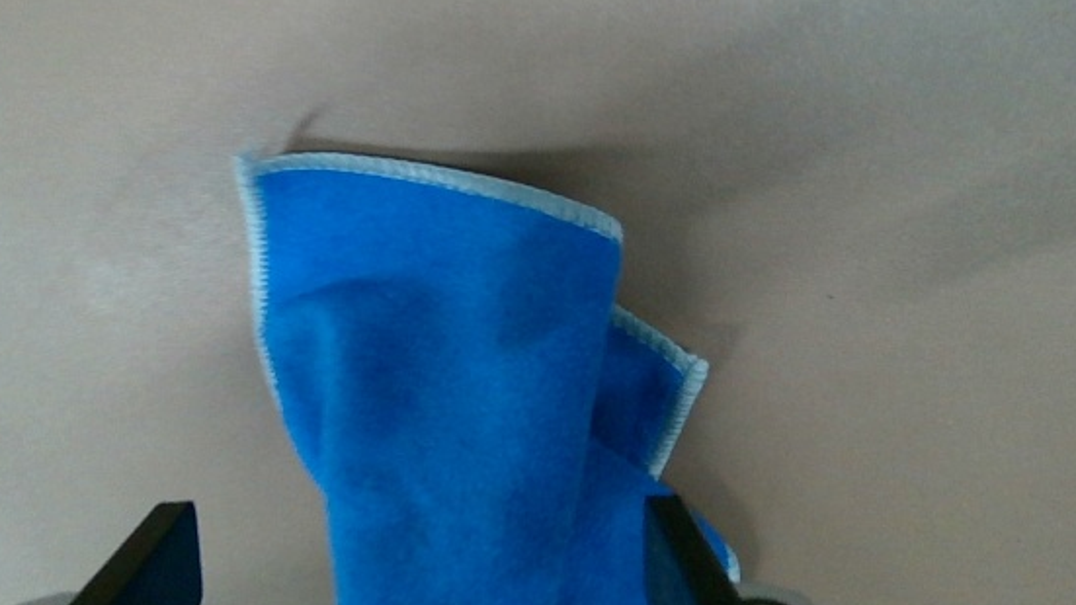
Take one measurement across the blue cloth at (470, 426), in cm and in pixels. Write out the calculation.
Physical size ≈ 12.7 cm
Endpoints: (288, 426), (680, 426)
Size in pixels = 680 - 288 = 392 px
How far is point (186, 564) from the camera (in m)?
0.143
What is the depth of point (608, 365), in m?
0.223
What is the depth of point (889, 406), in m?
0.214
